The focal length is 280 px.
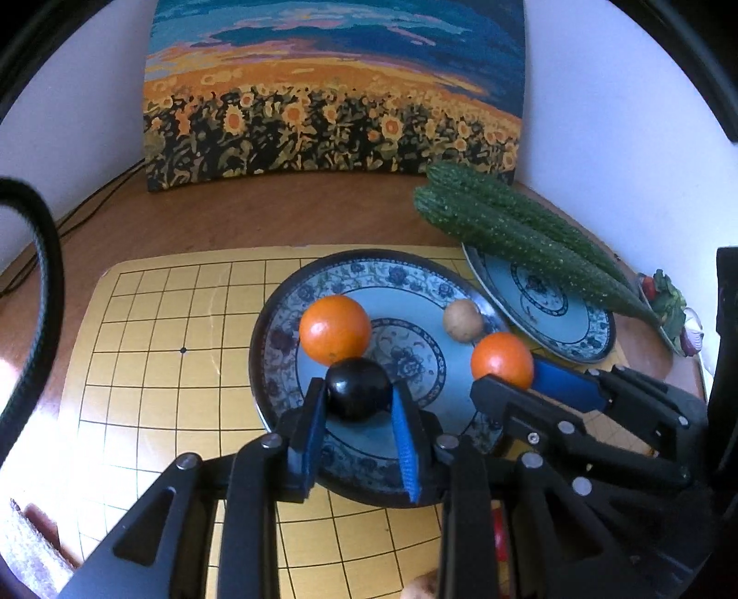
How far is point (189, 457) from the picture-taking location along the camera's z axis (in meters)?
0.065

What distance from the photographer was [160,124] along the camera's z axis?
185mm

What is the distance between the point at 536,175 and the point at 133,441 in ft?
1.979

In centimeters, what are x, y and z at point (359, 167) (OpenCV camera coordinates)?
(0.3, -16.4, 28.8)

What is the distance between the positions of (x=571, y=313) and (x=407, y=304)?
0.162 m

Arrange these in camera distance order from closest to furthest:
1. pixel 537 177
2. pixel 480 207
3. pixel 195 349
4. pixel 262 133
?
pixel 195 349 < pixel 480 207 < pixel 262 133 < pixel 537 177

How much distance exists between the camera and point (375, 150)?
0.921 feet

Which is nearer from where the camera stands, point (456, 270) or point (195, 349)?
point (195, 349)

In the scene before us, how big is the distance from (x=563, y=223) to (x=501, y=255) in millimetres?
93

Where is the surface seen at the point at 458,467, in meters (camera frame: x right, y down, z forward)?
(0.028, 0.042, 0.065)

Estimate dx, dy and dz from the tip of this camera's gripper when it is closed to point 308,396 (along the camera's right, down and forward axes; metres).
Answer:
(-0.018, -0.003, -0.027)

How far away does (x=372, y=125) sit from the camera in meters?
0.262

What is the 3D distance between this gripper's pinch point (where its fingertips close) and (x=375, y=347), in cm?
2.8

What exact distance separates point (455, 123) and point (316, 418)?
364 millimetres

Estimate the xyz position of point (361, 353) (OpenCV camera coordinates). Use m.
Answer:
(0.002, 0.017, 0.125)

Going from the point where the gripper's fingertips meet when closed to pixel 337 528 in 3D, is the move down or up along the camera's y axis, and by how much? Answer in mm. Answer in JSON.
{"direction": "down", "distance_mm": 58}

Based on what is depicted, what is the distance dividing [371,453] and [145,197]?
1.037 feet

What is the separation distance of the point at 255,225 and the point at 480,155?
31.1cm

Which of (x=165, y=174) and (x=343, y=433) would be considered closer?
(x=343, y=433)

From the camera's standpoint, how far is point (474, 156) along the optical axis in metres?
0.315

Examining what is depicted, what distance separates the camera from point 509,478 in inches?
2.49

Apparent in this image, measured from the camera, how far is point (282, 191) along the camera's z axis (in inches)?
9.75

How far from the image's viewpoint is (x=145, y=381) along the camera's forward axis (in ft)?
0.385

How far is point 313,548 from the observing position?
0.088m

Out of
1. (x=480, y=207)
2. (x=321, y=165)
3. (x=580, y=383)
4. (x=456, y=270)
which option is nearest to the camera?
(x=580, y=383)

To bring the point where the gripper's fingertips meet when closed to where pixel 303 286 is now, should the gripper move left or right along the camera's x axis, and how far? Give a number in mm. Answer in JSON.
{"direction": "left", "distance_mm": 30}

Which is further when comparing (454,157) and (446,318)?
(454,157)
